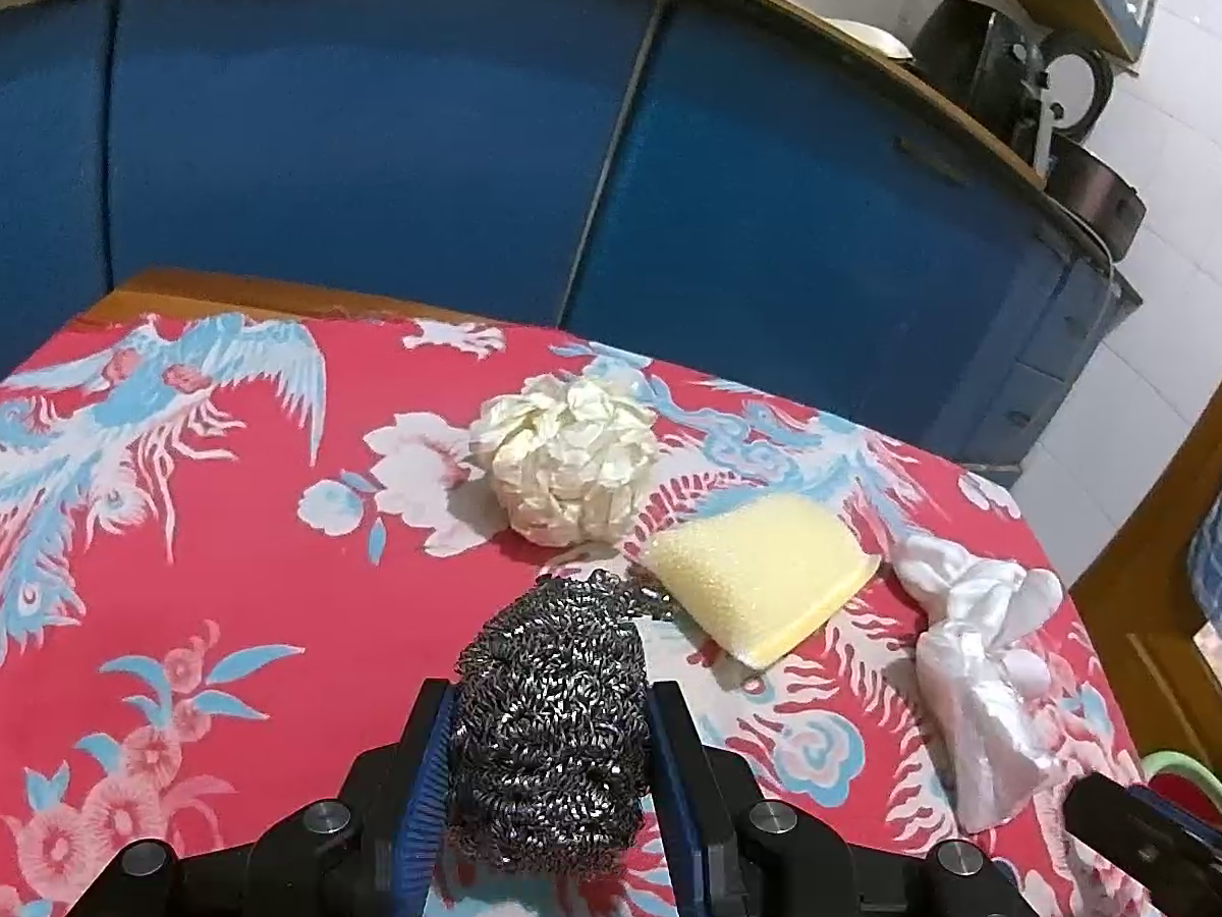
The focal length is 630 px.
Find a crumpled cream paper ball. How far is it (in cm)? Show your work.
Location: (563, 456)
Opposite edges: (468, 441), (652, 478)
Size in the image = √((652 - 468)² + (478 - 441)²) = 188 px
Real size ≈ 5.7 cm
Distance from the camera = focal length × real size / size in the image = 630 × 5.7 / 188 = 19.1 cm
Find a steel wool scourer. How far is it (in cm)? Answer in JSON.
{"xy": [554, 734], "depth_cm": 10.1}
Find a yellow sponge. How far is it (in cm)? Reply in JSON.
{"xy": [758, 575], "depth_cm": 19.4}
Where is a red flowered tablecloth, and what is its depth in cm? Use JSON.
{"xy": [110, 634], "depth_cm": 14.2}
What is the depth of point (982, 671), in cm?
17.2
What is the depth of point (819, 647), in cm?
20.5
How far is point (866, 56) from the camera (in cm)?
38.4
